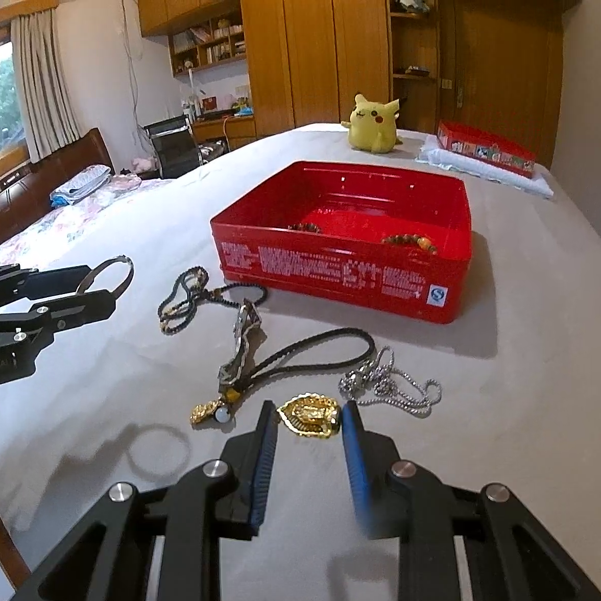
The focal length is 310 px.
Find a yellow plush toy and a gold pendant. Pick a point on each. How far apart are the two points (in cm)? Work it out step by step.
Yellow plush toy: at (372, 127), depth ≈ 63.2 cm
Gold pendant: at (312, 415), depth ≈ 12.2 cm
Offset in the image plane ≈ 55.7 cm
Depth offset = 63.2 - 12.2 = 51.0 cm
Straight-line distance = sqrt(offset in the image plane^2 + depth offset^2) = sqrt(55.7^2 + 51.0^2) = 75.5 cm
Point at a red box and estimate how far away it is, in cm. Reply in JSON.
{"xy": [358, 203], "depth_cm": 43.6}
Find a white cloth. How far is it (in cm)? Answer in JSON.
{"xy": [556, 404], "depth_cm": 19.2}
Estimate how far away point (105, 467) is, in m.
0.180
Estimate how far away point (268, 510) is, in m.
0.164
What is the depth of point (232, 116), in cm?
223.4
